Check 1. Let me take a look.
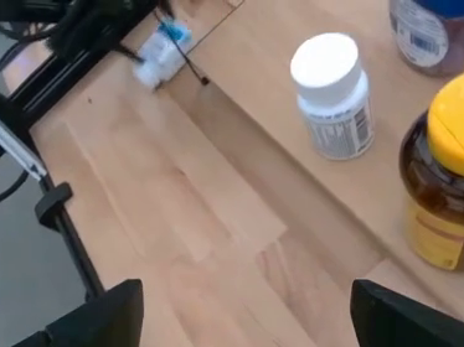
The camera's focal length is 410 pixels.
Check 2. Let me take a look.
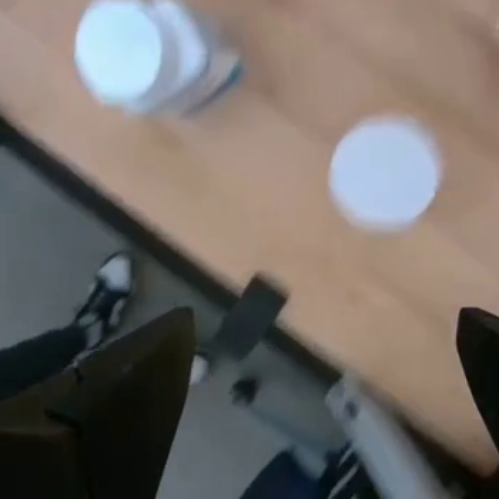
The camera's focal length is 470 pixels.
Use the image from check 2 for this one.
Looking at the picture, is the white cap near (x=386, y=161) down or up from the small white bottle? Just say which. down
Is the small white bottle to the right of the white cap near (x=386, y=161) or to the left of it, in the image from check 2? left
